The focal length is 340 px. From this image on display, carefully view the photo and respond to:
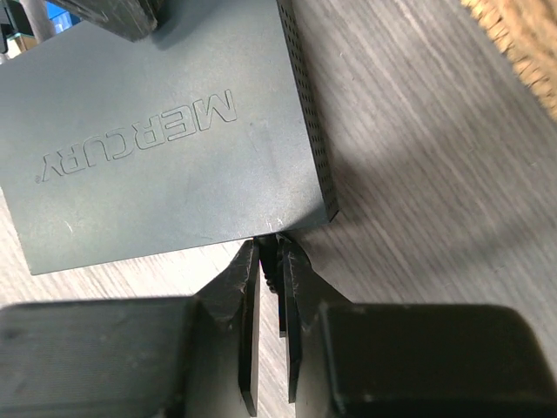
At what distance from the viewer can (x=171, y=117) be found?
0.130m

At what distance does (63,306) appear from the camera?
0.034m

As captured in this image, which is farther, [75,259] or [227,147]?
[75,259]

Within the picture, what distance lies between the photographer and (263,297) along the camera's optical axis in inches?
6.49

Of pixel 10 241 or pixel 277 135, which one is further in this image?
pixel 10 241

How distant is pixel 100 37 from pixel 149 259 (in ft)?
0.352

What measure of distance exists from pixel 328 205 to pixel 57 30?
14.3 centimetres

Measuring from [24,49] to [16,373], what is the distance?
18.3 centimetres

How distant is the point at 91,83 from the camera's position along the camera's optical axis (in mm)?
138

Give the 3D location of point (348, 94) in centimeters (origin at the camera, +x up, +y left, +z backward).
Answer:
(4.5, -2.7, -13.3)

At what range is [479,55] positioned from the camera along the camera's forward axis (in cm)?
11.7

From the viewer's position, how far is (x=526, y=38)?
0.101 meters

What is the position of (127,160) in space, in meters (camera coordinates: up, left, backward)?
(0.020, 0.063, -0.140)

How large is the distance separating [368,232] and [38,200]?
0.154m

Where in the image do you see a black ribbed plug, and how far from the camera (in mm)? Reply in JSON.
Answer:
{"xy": [271, 257], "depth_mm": 138}

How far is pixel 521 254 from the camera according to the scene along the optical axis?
0.126 metres

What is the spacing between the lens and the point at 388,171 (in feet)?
0.442

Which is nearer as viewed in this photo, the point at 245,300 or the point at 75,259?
the point at 245,300
